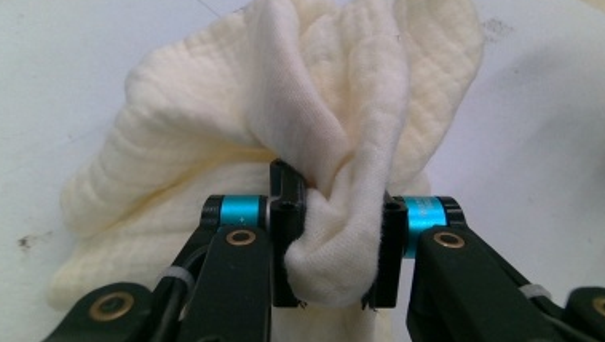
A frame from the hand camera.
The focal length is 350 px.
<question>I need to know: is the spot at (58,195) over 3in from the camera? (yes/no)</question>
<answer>yes</answer>
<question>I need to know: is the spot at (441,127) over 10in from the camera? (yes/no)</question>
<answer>no</answer>
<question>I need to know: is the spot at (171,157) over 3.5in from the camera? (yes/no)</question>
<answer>yes</answer>
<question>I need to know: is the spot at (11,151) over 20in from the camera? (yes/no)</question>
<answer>no</answer>
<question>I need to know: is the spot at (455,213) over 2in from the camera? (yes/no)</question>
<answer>yes</answer>
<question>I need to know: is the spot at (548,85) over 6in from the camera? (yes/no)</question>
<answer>yes</answer>
